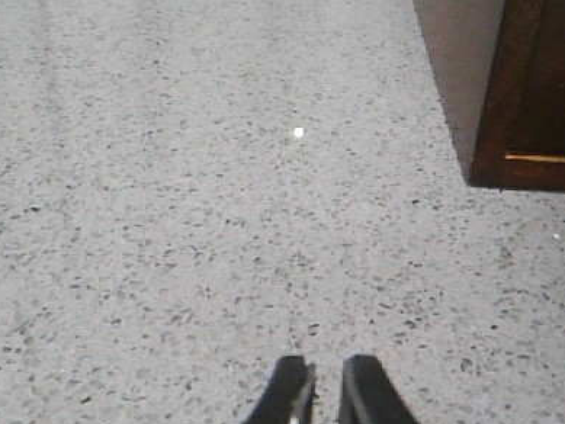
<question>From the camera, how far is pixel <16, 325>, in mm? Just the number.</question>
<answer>193</answer>
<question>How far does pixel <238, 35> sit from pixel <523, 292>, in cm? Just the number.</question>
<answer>21.0</answer>
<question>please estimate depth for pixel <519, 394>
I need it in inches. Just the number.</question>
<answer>6.9</answer>
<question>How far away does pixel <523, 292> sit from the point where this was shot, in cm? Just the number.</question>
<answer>20.7</answer>
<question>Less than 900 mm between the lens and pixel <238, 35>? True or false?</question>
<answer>true</answer>
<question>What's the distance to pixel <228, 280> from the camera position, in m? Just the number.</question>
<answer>0.208</answer>
